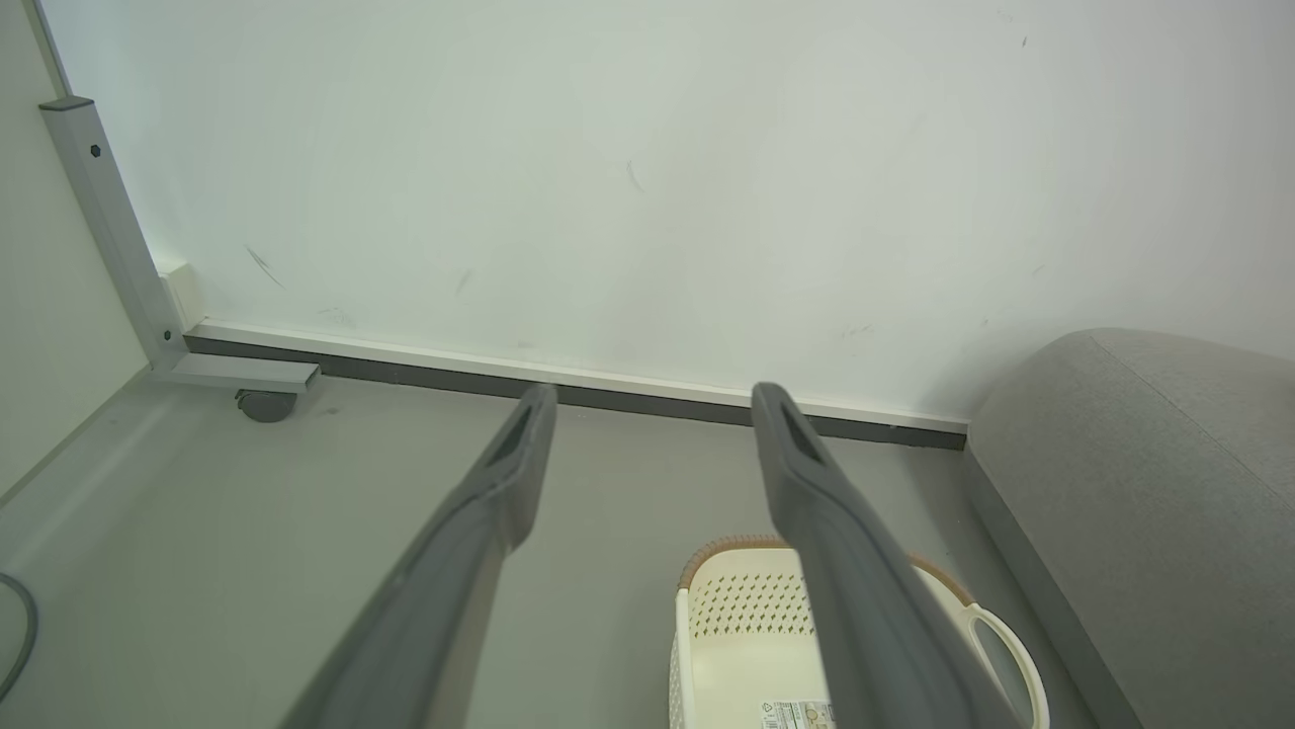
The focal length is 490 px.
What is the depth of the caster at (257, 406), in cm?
58.6
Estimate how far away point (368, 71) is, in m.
0.507
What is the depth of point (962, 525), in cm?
73.0
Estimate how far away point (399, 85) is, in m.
0.517
